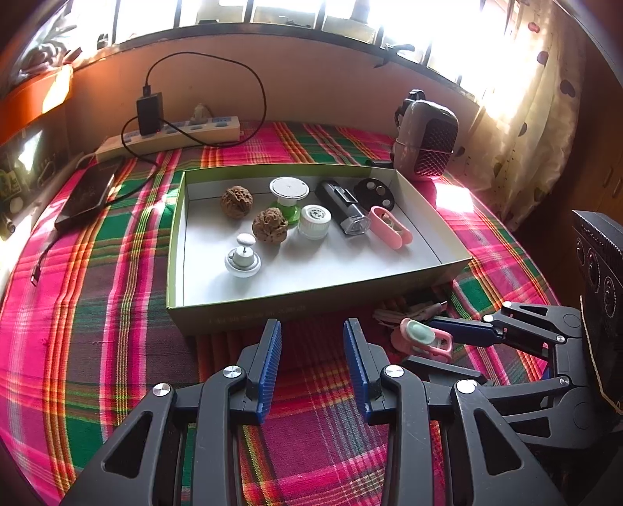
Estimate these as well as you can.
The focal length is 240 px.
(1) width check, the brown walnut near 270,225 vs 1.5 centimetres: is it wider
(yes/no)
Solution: yes
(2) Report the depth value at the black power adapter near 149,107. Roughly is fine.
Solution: 24 centimetres
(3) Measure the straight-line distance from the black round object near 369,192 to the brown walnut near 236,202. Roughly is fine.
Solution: 14 centimetres
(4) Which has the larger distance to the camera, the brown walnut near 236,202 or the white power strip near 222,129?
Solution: the white power strip
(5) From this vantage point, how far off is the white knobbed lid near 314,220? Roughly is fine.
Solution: 20 centimetres
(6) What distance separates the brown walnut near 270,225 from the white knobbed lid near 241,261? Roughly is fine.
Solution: 4 centimetres
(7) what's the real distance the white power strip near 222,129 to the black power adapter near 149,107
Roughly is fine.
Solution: 13 centimetres
